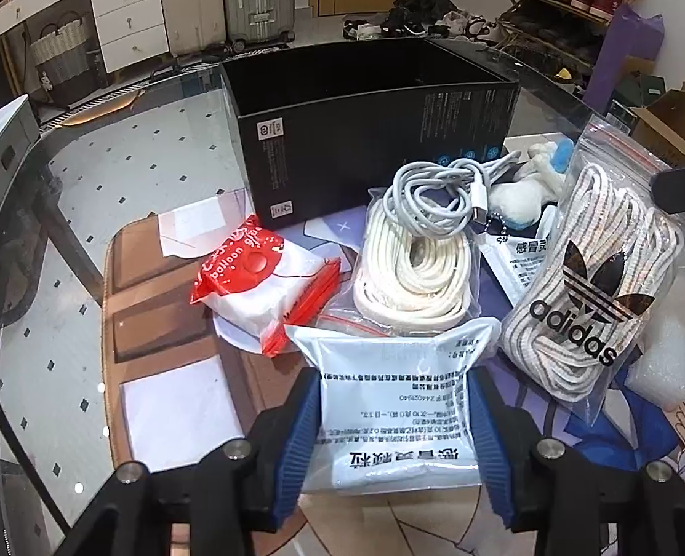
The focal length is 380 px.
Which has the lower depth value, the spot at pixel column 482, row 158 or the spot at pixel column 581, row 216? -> the spot at pixel column 581, row 216
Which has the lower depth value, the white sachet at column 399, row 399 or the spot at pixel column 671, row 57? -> the white sachet at column 399, row 399
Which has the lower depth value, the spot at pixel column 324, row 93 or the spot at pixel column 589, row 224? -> the spot at pixel column 589, row 224
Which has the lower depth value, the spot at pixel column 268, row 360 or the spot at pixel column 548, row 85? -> the spot at pixel column 268, row 360
